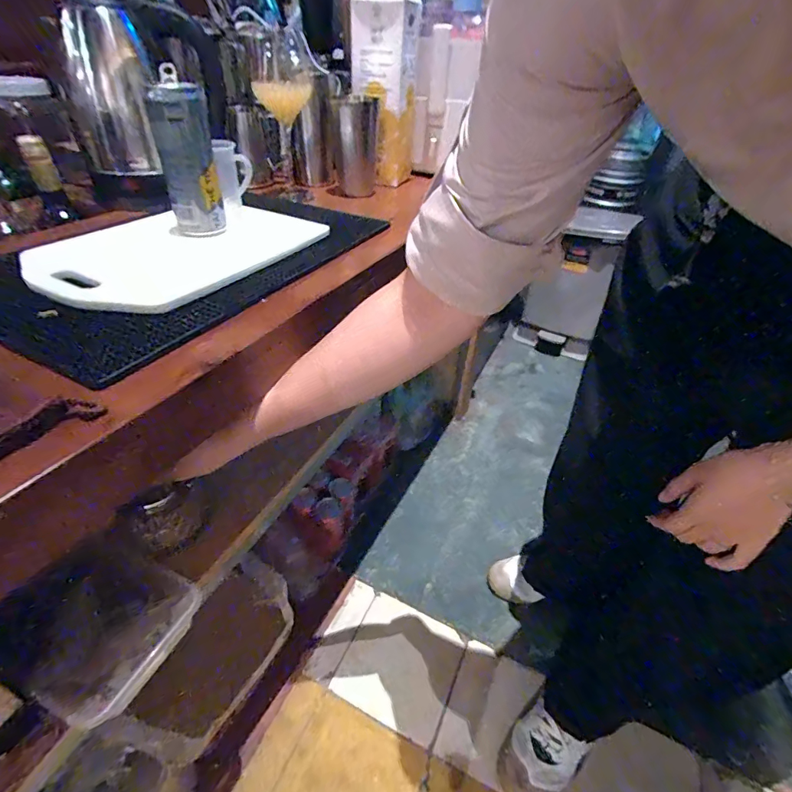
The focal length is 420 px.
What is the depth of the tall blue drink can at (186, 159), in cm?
48.0
